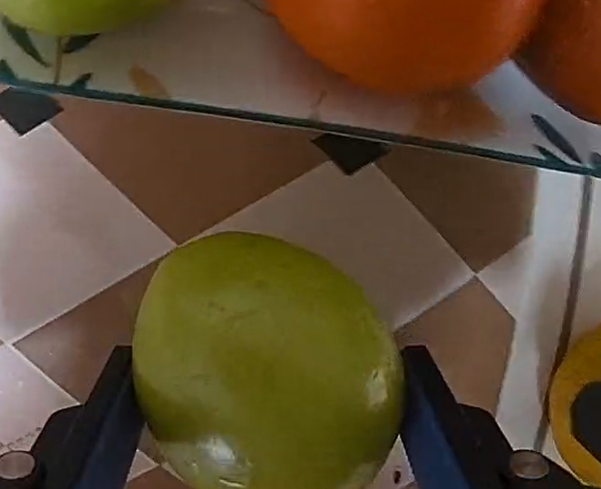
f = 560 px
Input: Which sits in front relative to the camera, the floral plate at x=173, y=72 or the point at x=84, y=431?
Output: point at x=84, y=431
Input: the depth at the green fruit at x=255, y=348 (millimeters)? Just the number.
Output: 88
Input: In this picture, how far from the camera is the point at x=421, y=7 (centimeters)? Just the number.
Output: 8.6
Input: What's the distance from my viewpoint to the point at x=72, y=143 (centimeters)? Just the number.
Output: 12.1
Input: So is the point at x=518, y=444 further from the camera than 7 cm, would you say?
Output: Yes
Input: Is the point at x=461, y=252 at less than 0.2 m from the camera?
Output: Yes
